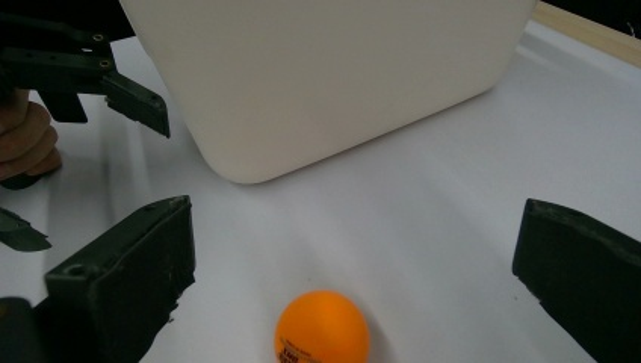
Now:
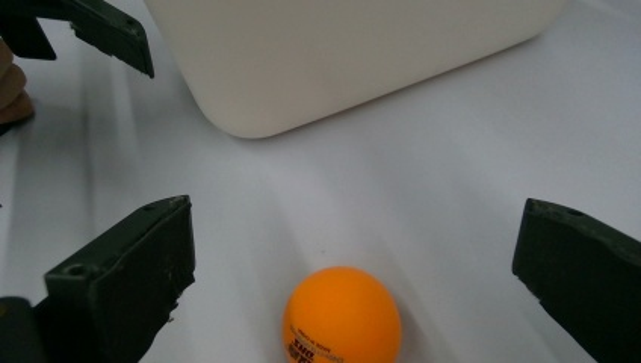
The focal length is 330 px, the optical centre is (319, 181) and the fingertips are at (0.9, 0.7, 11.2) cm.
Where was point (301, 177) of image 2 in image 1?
[292, 216]
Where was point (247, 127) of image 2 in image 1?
[246, 173]
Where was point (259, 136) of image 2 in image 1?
[257, 181]
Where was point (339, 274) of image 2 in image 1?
[319, 295]
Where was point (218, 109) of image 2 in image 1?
[220, 158]
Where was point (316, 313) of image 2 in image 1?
[300, 326]
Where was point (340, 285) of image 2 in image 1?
[319, 304]
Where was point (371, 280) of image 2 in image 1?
[346, 300]
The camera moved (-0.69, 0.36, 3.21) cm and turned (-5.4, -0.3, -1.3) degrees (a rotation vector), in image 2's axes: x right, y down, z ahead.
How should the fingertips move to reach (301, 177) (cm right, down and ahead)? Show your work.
Match in image 1: (292, 216)
Lens distortion: small
Corrected for the turn = (292, 216) rotated by (5.4, 0.3, 1.3) degrees = (293, 184)
Disparity in x = 293 − 301 = -8 px, too small to triangulate
Depth ≈ 17.5 cm
Right of the camera = (x − centre x) × depth ÷ focal length = (301 − 319) × 17.5 ÷ 330 = -1.0 cm
Down from the camera = (y − centre y) × depth ÷ focal length = (177 − 181) × 17.5 ÷ 330 = -0.2 cm
From the fingertips = (right, down, depth) − fingertips = (-1.0, -0.2, 17.5) − (0.9, 0.7, 11.2) = (-1.9, -0.9, 6.3) cm
Between the fingers? no
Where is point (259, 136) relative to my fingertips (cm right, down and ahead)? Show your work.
Match in image 1: (257, 181)
Lens distortion: small
Corrected for the turn = (257, 181) rotated by (5.4, 0.3, 1.3) degrees = (259, 148)
Disparity in y = 148 − 136 = 12 px
Pixels from centre = 148 − 181 = -33 px
Depth = (focal length × move down − pixels from centre × move ahead) ÷ disparity = (330 × 0.36 − (-33) × 3.21) ÷ 12 = (118.8 − (-105.93)) ÷ 12 = 224.73 ÷ 12 = 18.7 cm
Right of the camera = (x − centre x) × depth ÷ focal length = (259 − 319) × 18.7 ÷ 330 = -3.4 cm
Down from the camera = (y − centre y) × depth ÷ focal length = (136 − 181) × 18.7 ÷ 330 = -2.5 cm
From the fingertips = (right, down, depth) − fingertips = (-3.4, -2.5, 18.7) − (0.9, 0.7, 11.2) = (-4.3, -3.2, 7.5) cm
Between the fingers? no
